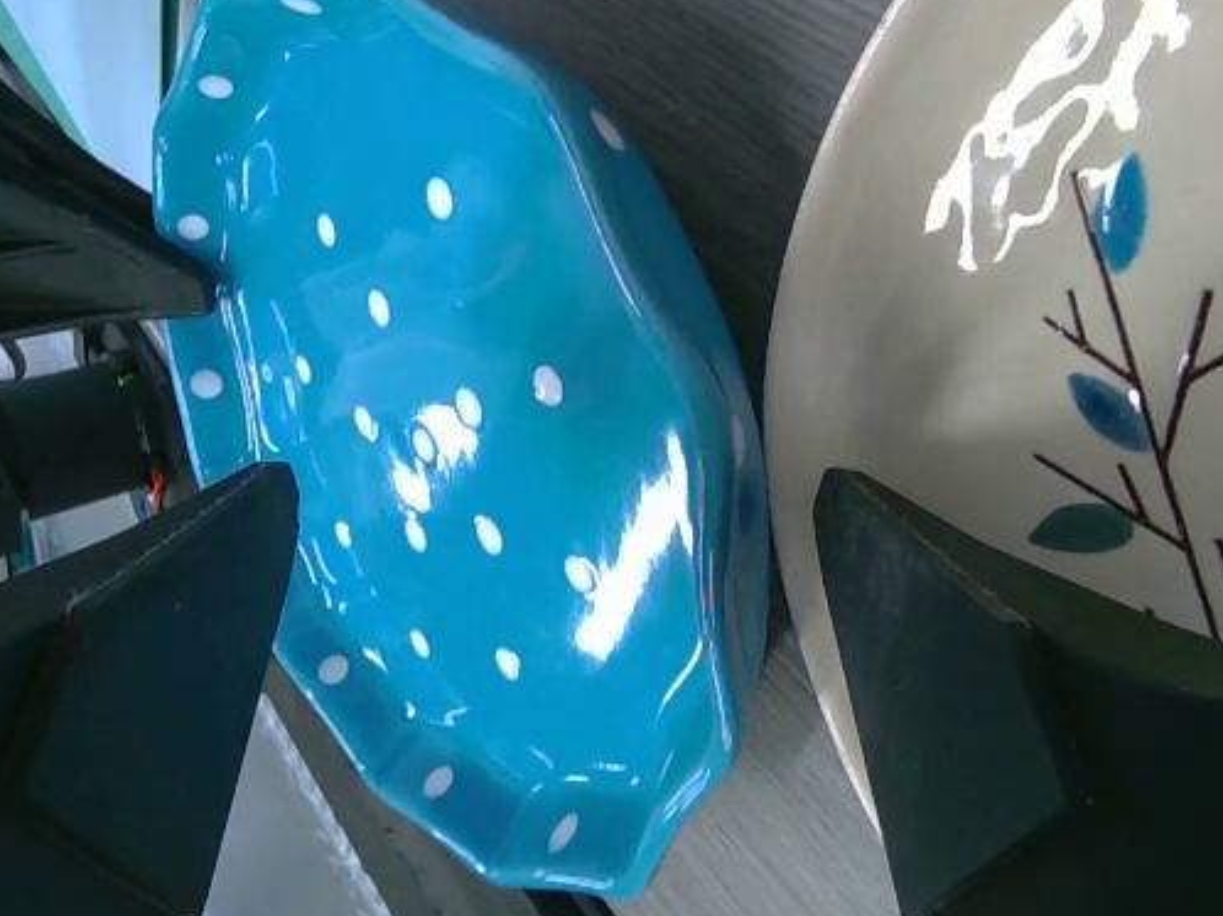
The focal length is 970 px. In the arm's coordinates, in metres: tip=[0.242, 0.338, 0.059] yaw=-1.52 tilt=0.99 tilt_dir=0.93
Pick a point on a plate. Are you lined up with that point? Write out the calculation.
Plate: pixel (470, 327)
Going straight down, the gripper lands at: (644, 458)
Error right in the image ≈ -0.045 m
Error up in the image ≈ 0.013 m
Image right, in the arm's axes = (cos(yaw), sin(yaw)) = (cos(-1.52), sin(-1.52)) = (0.051, -0.999)
Image up, in the arm's axes = (-sin(yaw), cos(yaw)) = (0.999, 0.051)
Move = error right * image right + error up * image up = -0.045 * (0.051, -0.999) + 0.013 * (0.999, 0.051) = (0.011, 0.046) m
New position = tip + move = (0.242, 0.338) + (0.011, 0.046) = (0.253, 0.384) m
Distance to move = sqrt(0.011^2 + 0.046^2) = 0.047 m
Lined up (within 0.02 m)? 0.047 >= 0.02, so no
